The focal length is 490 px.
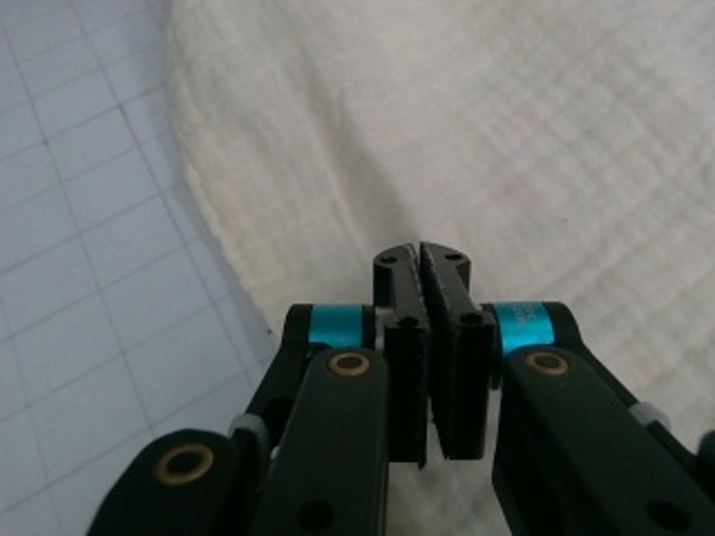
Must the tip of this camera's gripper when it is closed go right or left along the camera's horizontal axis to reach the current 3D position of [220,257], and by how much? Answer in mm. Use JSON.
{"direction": "left", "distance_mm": 46}

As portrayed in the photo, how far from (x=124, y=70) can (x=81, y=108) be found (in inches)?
0.74

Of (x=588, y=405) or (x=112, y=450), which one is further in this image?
(x=112, y=450)

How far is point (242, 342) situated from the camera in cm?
11.5

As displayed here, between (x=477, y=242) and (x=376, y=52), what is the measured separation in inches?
2.86

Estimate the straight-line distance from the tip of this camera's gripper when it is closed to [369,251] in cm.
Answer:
1.7

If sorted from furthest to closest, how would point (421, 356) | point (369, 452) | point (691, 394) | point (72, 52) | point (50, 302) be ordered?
1. point (72, 52)
2. point (50, 302)
3. point (691, 394)
4. point (421, 356)
5. point (369, 452)

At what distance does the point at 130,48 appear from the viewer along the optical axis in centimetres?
16.3

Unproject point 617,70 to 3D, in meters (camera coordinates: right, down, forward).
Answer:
(0.078, -0.059, 0.142)

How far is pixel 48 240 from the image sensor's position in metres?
0.133

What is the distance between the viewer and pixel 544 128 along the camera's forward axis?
134 millimetres

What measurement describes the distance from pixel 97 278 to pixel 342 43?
10.1cm

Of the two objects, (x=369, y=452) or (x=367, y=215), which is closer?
(x=369, y=452)

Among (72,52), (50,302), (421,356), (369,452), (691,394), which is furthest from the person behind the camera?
(72,52)

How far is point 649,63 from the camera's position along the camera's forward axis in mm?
143

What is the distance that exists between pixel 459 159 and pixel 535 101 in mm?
31

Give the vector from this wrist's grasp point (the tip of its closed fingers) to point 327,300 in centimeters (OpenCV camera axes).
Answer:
(-1.8, -0.1, 0.5)

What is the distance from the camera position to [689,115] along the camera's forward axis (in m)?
0.134

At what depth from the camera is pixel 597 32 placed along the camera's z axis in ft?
0.491

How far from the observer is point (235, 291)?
0.396ft

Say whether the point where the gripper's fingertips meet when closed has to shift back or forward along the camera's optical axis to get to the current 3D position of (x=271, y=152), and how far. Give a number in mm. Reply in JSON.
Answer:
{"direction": "forward", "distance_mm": 26}

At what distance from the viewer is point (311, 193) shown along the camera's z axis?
0.429 feet

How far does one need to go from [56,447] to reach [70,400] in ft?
0.034

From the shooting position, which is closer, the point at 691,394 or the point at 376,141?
the point at 691,394

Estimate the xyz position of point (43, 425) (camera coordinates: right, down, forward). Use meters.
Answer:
(-0.072, 0.036, 0.111)

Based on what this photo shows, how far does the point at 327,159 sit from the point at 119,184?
0.060m

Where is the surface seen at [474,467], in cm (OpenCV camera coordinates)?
(2.2, 3.7, 8.9)
